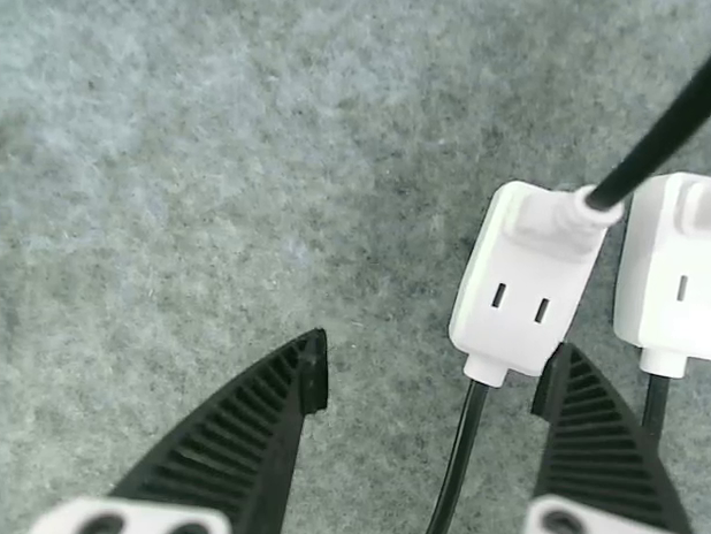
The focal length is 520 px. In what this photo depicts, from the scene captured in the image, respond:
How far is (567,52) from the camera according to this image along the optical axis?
0.512 ft

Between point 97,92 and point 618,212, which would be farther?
point 97,92

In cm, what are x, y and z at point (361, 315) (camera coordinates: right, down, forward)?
(0.2, 1.5, 16.1)

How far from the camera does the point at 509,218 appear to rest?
0.137 m

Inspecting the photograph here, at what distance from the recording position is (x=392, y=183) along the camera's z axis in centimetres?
15.9

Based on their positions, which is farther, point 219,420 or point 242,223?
point 242,223

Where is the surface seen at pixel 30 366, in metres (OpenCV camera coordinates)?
(-0.101, 0.031, 0.166)

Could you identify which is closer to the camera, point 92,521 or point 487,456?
point 92,521

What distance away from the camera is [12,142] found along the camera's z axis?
16.3cm

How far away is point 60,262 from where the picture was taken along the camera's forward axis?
16.4 cm

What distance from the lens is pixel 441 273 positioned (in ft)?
0.524

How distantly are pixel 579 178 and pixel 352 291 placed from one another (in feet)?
0.256

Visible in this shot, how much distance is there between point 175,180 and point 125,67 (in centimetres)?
3.7

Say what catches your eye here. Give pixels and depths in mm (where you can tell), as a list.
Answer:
- thick black wire [671,127]
- white outlet socket [521,288]: 139 mm

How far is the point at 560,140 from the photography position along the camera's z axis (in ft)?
0.517

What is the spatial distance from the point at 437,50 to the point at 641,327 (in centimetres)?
10.0

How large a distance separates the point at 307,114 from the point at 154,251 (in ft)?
0.208

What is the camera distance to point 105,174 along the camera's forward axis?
6.39 inches
